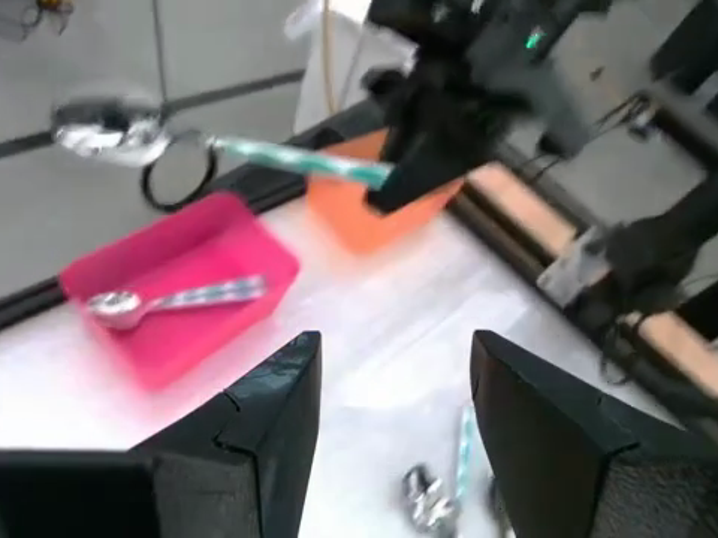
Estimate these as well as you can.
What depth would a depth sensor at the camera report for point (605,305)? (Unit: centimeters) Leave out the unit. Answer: 62.7
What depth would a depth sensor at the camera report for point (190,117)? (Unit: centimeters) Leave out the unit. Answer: 193.4
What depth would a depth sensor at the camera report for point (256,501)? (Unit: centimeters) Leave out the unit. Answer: 6.0
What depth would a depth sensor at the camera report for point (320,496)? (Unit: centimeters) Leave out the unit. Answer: 42.2
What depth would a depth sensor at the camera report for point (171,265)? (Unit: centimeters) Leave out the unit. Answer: 50.6
